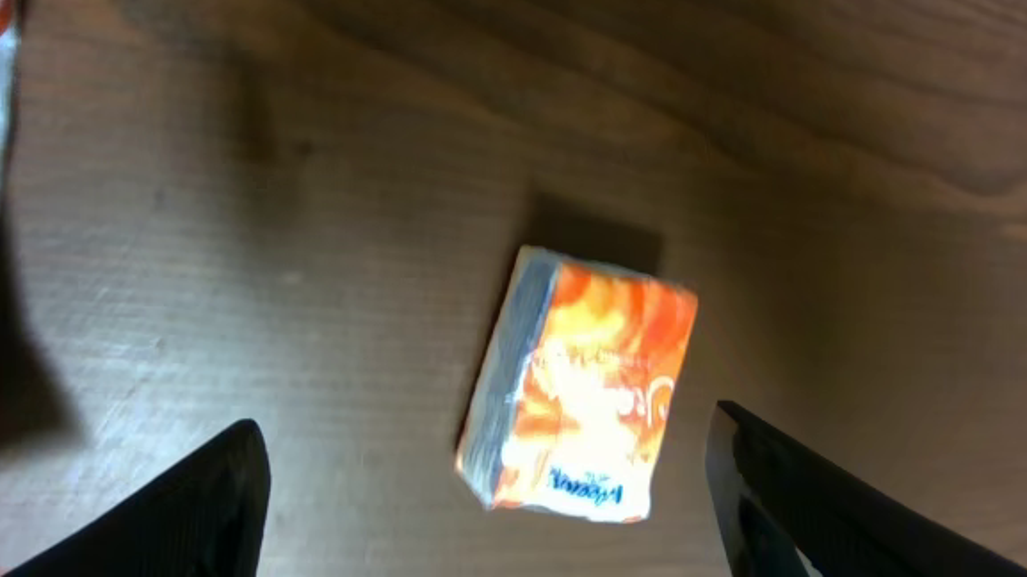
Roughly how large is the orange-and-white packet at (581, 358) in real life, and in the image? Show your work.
Physical size ~ 7.0 cm
Opposite edges: (547, 509), (603, 267)
Size in pixels = sqrt((603 - 547)**2 + (509 - 267)**2) = 248 px
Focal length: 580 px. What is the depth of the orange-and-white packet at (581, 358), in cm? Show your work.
Depth = focal length * physical size / size in pixels = 580 * 7.0 / 248 = 16.4 cm
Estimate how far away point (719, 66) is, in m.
0.19
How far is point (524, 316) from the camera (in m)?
0.16
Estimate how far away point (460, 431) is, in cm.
18.2
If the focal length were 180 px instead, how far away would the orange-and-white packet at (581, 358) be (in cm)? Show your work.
Depth = focal length * physical size / size in pixels = 180 * 7.0 / 248 = 5.1 cm
